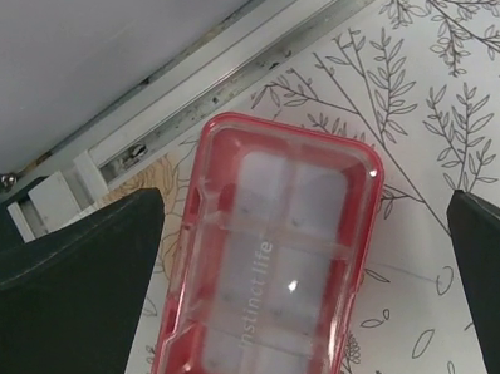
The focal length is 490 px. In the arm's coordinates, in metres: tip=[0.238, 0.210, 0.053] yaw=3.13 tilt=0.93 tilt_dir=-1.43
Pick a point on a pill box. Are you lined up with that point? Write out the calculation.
Pill box: at (283, 198)
Where the gripper would land, going straight down: (326, 195)
Gap right in the image: about -0.017 m
Gap up in the image: about -0.001 m
Image right, in the arm's axes = (cos(yaw), sin(yaw)) = (cos(3.13), sin(3.13)) = (-1.000, 0.012)
Image up, in the arm's axes = (-sin(yaw), cos(yaw)) = (-0.012, -1.000)
Move = gap right * image right + gap up * image up = -0.017 * (-1.000, 0.012) + (-0.001) * (-0.012, -1.000) = (0.017, 0.001) m
Goal = tip + move = (0.238, 0.210) + (0.017, 0.001) = (0.255, 0.211) m
Length of the move = sqrt(0.017^2 + 0.001^2) = 0.017 m
Lined up (within 0.02 m)? 0.017 < 0.02, so yes
